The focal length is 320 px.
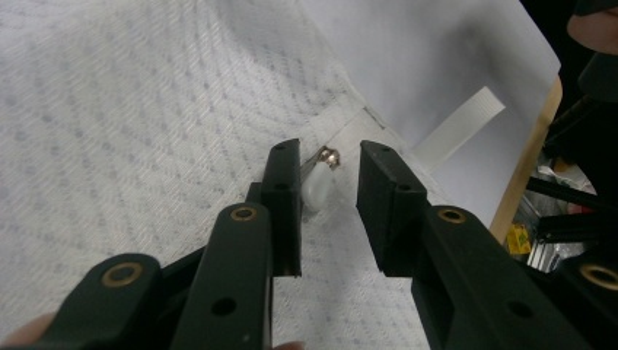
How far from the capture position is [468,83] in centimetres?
18.7

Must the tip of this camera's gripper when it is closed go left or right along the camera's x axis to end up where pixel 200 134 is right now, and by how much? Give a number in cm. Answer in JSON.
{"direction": "left", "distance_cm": 4.1}

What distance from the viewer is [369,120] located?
0.449 ft

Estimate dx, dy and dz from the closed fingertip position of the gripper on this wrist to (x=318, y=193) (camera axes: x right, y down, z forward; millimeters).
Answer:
(-1, 11, 3)

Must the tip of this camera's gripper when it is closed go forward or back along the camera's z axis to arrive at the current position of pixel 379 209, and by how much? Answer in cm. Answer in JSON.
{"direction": "back", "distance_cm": 2.3}

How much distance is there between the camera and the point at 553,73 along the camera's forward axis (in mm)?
243

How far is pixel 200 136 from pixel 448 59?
152mm

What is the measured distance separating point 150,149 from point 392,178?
2.83 inches

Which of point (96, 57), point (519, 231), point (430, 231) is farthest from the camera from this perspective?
point (519, 231)

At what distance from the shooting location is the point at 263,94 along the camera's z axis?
12.0 centimetres

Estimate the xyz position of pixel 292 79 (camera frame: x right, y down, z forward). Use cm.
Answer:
(-0.7, -3.8, 12.7)

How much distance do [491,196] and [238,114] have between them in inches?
5.40

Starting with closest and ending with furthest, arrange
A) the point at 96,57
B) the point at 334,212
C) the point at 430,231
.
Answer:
the point at 430,231 < the point at 96,57 < the point at 334,212

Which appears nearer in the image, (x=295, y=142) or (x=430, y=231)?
(x=430, y=231)

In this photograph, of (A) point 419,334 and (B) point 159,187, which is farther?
(A) point 419,334

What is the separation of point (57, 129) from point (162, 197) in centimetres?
3.3

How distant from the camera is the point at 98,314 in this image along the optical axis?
0.04 meters

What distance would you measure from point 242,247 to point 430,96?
14.6cm

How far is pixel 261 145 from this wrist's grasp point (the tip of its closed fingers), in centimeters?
2.3

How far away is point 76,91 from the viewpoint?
0.09 m

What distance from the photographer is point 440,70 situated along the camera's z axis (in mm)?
178

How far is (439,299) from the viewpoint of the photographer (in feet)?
0.23

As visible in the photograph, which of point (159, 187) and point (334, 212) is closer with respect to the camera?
point (159, 187)

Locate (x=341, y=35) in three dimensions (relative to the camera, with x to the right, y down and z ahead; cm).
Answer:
(1.5, -6.6, 14.9)

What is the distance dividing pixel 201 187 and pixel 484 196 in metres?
0.14

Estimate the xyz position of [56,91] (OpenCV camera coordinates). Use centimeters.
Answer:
(-7.0, -2.3, 8.6)

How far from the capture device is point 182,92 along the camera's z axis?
0.345ft
